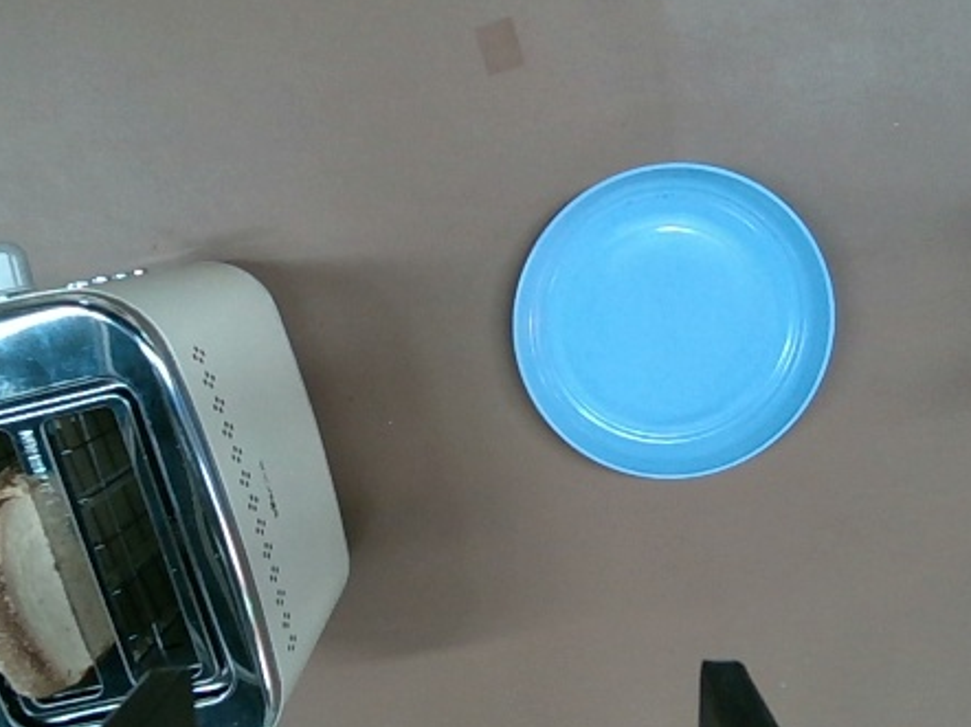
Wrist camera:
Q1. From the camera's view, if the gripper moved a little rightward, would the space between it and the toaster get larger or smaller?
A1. larger

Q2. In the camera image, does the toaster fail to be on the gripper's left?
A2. no

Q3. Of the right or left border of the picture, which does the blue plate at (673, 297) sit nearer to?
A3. right

